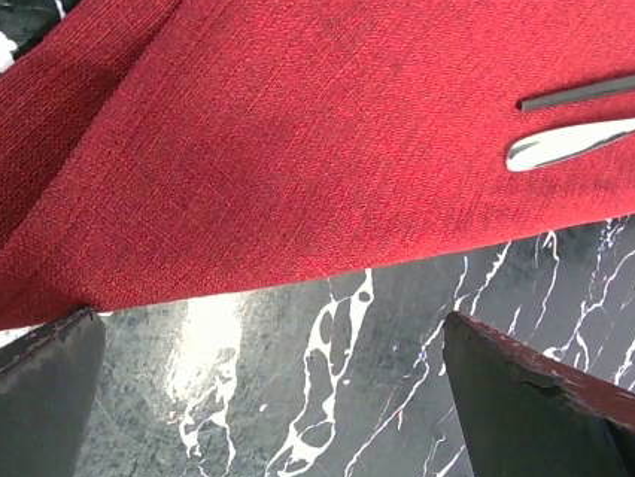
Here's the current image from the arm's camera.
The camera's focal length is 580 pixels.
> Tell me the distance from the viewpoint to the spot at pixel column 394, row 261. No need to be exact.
Roughly 21 cm.
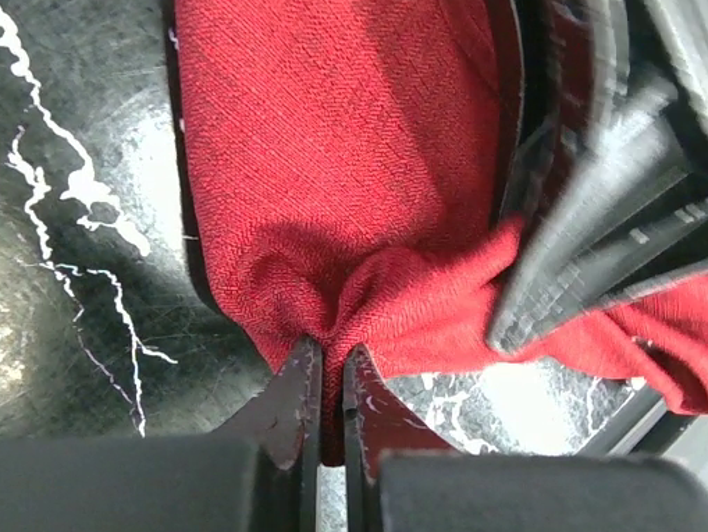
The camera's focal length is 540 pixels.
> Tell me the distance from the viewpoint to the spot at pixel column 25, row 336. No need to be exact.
Roughly 13 cm.
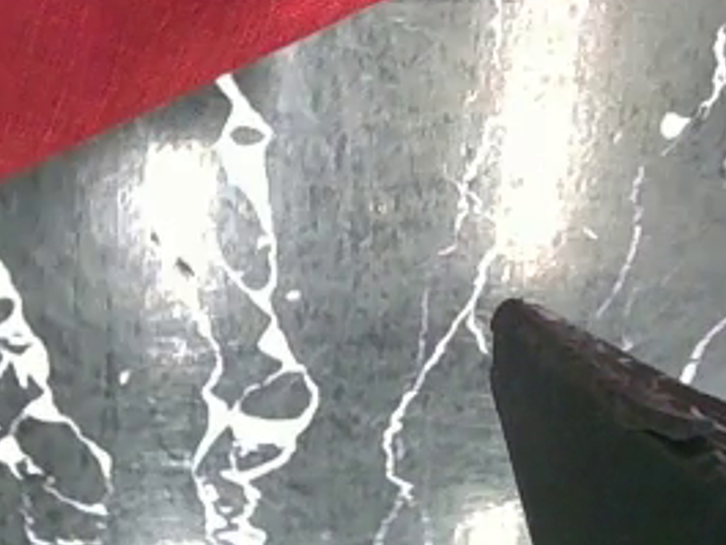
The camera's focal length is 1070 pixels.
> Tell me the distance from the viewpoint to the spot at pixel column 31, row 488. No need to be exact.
Roughly 23 cm.
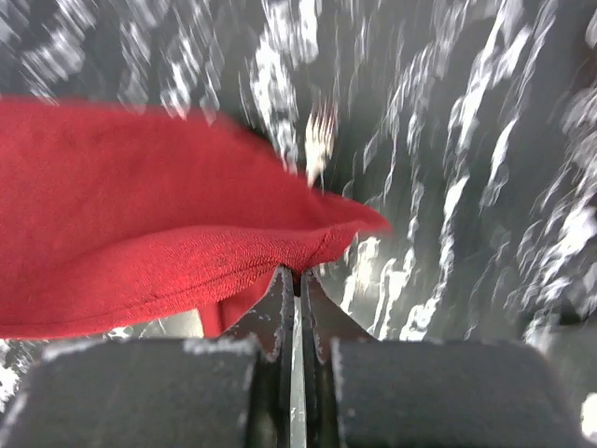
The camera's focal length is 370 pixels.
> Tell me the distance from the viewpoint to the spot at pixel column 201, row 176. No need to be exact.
Roughly 38 cm.
